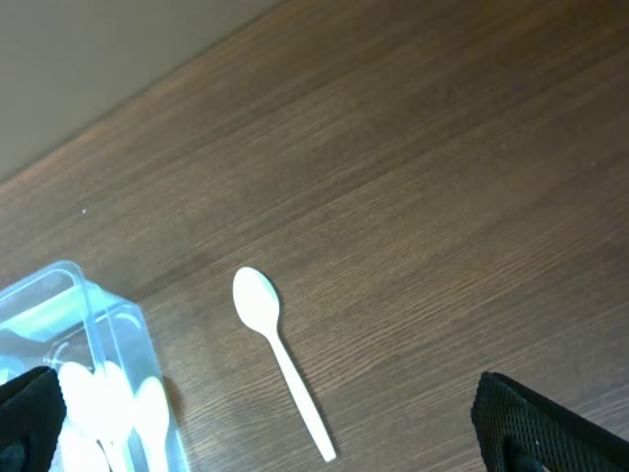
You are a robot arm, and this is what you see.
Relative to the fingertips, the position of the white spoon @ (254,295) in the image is higher.
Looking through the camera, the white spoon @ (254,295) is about 37.1 centimeters away.
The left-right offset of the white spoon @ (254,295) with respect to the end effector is 1.3 centimeters to the left.
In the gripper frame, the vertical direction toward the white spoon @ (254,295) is down.
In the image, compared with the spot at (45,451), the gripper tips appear higher.
